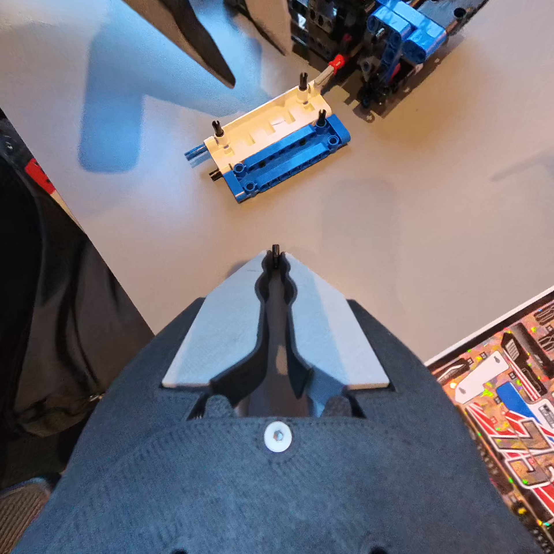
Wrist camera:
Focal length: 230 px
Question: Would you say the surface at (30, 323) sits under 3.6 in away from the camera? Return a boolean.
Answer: false

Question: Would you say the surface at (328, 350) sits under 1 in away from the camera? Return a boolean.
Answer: false

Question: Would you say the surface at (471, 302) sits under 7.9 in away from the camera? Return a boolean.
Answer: true

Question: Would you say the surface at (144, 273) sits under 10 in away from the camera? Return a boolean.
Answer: true

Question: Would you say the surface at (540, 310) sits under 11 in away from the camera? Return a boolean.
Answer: true

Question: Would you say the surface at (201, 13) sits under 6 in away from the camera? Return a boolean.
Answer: false

